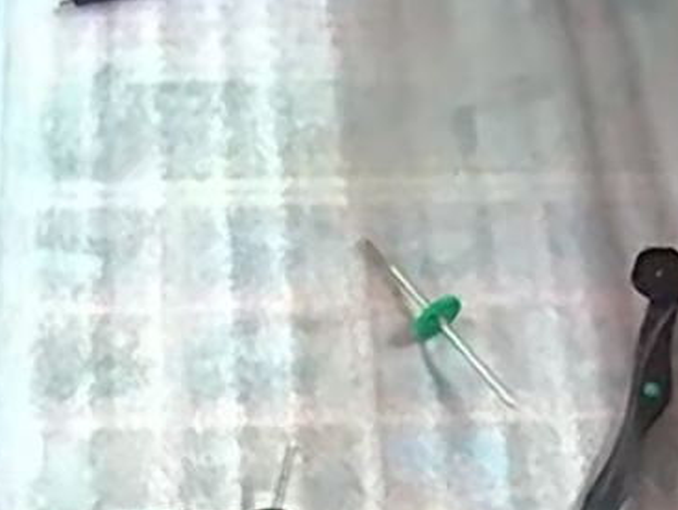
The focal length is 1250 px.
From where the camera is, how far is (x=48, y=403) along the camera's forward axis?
0.374 m

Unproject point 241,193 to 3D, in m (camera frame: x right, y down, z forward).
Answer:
(-0.032, -0.020, 0.414)

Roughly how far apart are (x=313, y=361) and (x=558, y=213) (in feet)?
0.323

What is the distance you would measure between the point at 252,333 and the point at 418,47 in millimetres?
127

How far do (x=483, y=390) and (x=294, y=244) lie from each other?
7.6 centimetres

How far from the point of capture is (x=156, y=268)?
15.70 inches

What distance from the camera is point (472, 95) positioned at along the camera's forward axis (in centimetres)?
44.2

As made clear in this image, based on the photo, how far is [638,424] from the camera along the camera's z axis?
381 millimetres

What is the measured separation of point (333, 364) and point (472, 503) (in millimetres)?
59

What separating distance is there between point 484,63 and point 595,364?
119 millimetres

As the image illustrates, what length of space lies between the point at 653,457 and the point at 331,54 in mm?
175

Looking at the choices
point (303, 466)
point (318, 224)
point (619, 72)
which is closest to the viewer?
point (303, 466)

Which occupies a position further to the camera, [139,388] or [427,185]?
[427,185]

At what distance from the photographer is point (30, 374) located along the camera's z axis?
1.236ft

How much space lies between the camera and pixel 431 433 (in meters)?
0.382

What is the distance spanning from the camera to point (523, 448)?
381mm

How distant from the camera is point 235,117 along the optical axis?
16.85 inches

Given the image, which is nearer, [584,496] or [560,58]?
[584,496]

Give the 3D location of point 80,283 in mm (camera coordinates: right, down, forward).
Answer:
(-82, 9, 394)

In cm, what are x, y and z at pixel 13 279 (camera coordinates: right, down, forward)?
(-10.0, 0.8, 38.1)

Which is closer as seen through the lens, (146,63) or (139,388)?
(139,388)

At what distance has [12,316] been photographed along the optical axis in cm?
37.7

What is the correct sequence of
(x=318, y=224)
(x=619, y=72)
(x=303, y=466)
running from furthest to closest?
1. (x=619, y=72)
2. (x=318, y=224)
3. (x=303, y=466)
